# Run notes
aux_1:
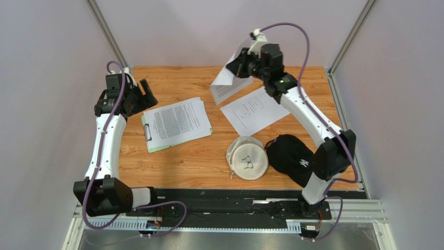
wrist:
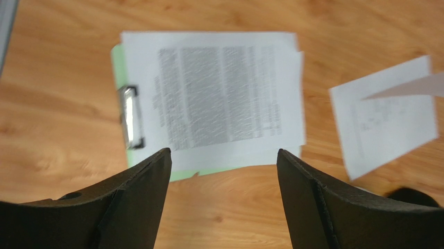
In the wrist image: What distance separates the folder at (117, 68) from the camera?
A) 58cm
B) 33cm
B
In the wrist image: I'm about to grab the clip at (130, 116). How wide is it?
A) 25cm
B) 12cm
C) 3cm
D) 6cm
C
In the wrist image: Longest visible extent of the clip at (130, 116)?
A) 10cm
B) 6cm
A
